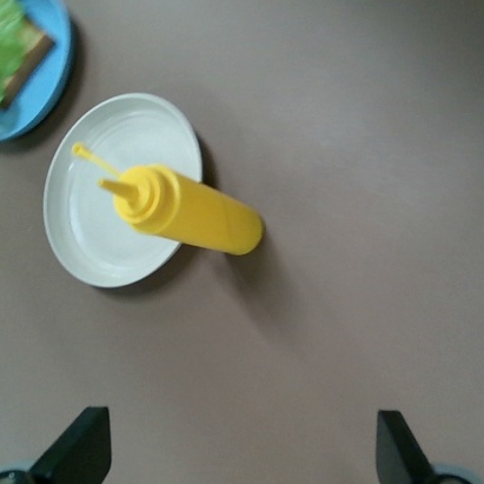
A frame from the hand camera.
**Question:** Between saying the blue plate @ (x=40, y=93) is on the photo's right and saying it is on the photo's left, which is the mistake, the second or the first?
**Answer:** the first

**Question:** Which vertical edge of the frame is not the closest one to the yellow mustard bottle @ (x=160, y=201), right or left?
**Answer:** right

